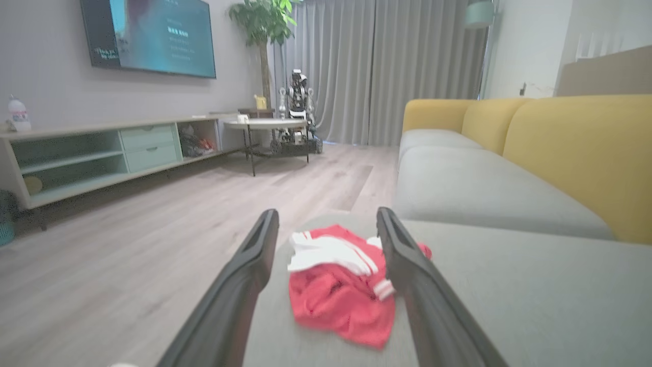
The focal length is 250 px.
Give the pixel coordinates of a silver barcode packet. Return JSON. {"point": null}
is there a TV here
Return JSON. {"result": true}
